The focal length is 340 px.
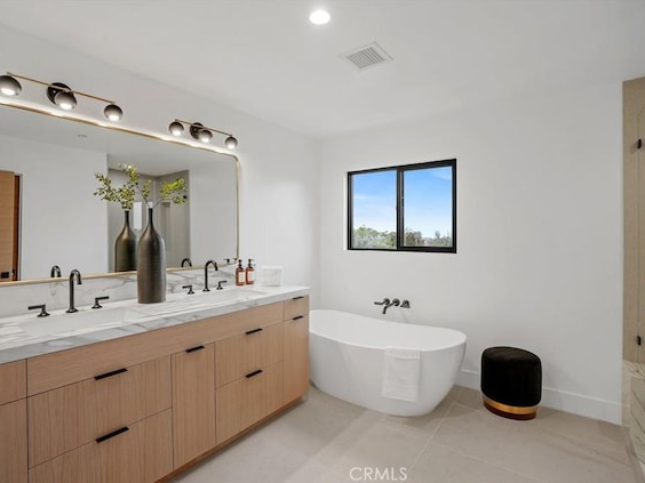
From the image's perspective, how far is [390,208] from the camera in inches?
150

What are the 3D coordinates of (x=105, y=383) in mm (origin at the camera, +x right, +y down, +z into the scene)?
(-1030, 673, 1606)

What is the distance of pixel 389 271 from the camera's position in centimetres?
365

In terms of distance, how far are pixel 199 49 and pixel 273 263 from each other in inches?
78.7

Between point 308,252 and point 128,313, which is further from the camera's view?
point 308,252

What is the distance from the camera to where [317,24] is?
184 cm

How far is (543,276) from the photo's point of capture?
2.87 meters

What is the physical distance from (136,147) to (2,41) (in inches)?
31.9

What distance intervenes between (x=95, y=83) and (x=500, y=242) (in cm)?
328

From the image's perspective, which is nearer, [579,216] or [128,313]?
[128,313]

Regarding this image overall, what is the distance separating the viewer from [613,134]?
2596 millimetres

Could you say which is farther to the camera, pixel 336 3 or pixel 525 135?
pixel 525 135

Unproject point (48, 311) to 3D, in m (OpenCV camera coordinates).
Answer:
(-1.56, 0.40, 1.92)

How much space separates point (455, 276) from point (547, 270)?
0.72 meters

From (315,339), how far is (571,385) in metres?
2.06

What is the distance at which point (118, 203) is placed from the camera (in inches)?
88.8

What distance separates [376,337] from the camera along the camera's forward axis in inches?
137

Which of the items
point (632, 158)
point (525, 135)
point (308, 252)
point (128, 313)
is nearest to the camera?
point (128, 313)

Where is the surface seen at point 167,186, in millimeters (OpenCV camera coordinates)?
(-1162, -411, 2544)

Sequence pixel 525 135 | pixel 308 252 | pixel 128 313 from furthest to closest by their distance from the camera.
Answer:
pixel 308 252 > pixel 525 135 > pixel 128 313

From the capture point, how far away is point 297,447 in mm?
2282

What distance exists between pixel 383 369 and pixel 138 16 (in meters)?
2.70

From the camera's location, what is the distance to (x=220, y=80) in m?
2.48
